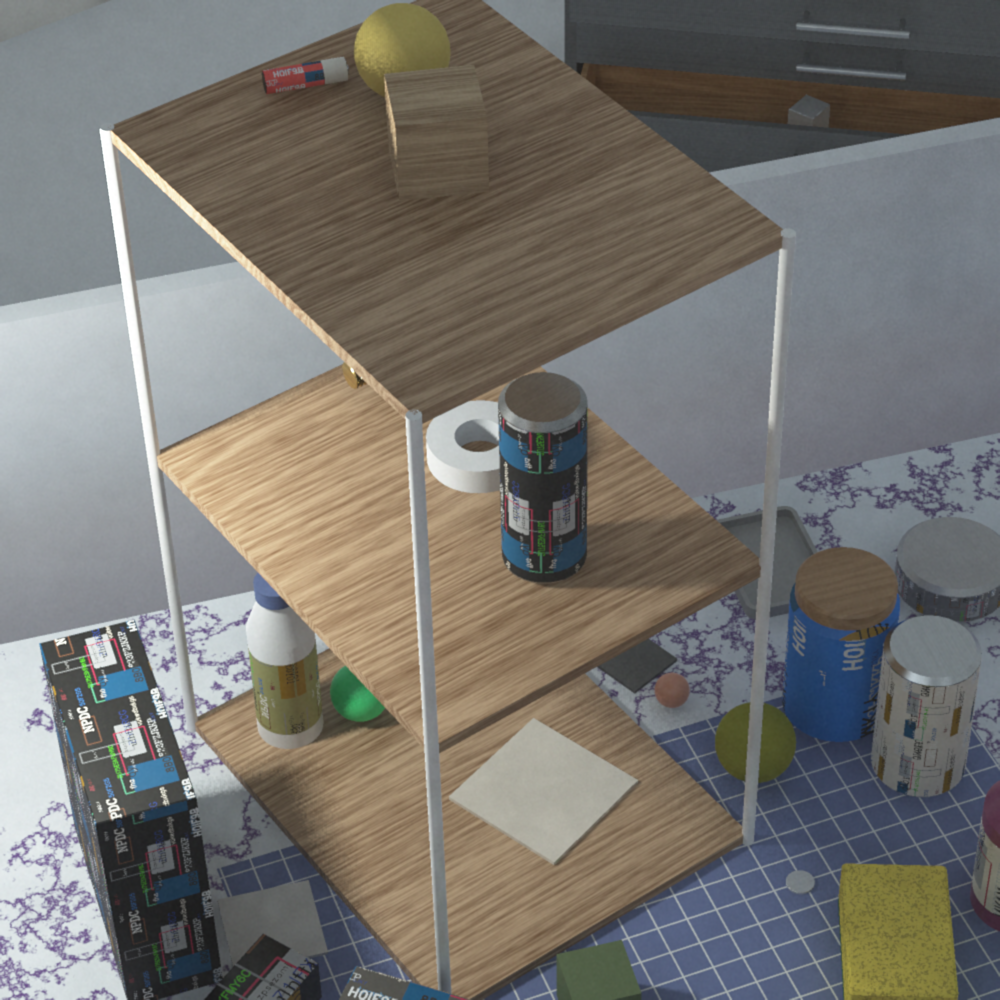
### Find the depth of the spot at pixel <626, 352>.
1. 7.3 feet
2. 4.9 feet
1

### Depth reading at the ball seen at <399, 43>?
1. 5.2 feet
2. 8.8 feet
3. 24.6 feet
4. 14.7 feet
1

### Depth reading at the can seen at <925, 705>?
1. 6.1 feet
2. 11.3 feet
1

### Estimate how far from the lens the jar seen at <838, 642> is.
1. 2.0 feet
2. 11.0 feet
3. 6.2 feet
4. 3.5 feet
3

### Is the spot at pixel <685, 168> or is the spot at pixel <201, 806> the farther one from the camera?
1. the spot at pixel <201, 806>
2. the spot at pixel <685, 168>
1

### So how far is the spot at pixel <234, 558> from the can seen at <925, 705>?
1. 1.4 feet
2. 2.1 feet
2

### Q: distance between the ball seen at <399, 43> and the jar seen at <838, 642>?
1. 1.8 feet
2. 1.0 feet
1

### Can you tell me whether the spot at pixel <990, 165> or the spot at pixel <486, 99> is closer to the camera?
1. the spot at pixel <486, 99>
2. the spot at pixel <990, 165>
1

